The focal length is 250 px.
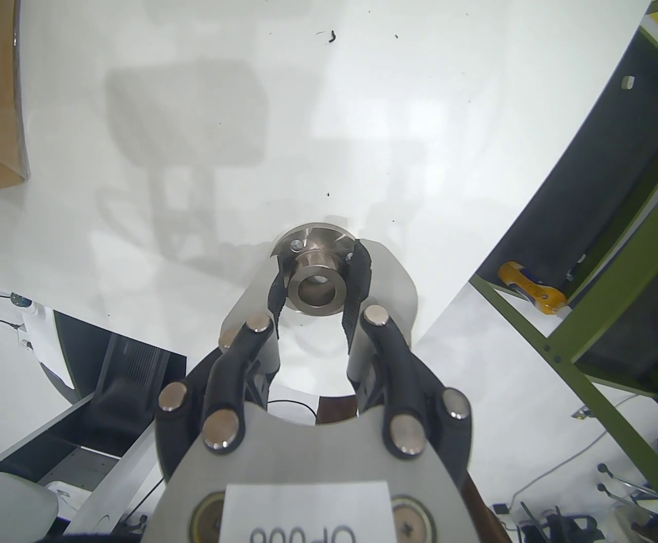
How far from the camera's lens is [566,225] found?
0.622 m

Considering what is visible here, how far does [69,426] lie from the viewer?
551mm

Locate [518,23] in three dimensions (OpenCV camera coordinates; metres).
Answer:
(0.082, -0.097, 0.085)

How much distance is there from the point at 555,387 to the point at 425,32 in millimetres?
1616

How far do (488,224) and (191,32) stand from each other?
162 mm

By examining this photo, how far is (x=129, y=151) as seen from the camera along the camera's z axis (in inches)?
4.67

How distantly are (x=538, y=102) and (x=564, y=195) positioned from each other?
0.755 metres

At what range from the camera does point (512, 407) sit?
1.123 metres

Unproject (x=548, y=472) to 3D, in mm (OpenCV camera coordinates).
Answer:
(1476, 1299, 1357)

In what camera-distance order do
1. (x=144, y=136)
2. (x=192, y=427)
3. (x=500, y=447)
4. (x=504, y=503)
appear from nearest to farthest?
1. (x=192, y=427)
2. (x=144, y=136)
3. (x=500, y=447)
4. (x=504, y=503)

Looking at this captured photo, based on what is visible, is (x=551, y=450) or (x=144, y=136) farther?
(x=551, y=450)

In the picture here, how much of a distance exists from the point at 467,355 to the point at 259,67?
120.8 cm

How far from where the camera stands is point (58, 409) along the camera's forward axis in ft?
4.162

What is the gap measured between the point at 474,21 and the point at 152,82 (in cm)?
13.7

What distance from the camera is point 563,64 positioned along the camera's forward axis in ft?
0.294

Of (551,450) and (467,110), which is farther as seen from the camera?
(551,450)

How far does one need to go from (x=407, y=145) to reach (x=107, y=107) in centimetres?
14.1

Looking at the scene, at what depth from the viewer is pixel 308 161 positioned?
0.378 ft

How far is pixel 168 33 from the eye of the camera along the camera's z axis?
95 mm

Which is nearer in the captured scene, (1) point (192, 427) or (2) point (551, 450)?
(1) point (192, 427)

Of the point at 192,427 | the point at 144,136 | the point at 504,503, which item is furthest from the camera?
the point at 504,503

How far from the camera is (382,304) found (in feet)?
0.305

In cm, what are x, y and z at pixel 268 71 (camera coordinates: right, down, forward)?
(-2.0, -8.2, 10.0)
